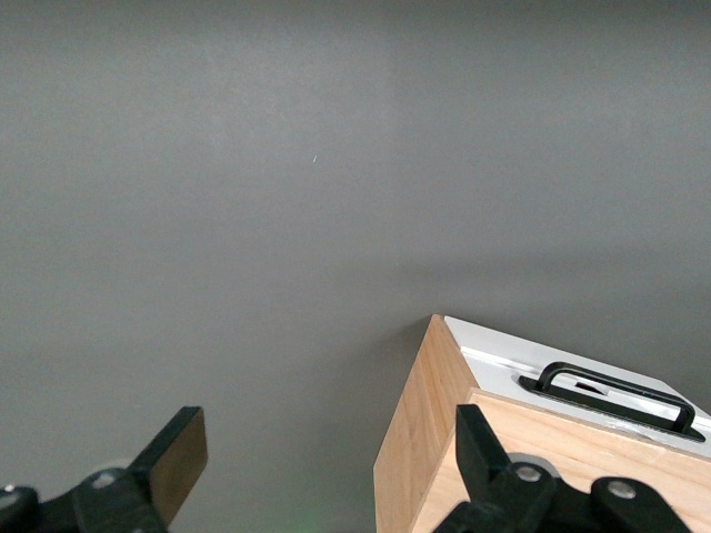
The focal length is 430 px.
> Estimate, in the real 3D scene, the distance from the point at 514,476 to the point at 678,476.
About 41.6 centimeters.
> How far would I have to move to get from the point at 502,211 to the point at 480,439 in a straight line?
About 46.6 centimeters.
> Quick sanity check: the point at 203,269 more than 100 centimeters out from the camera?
No.
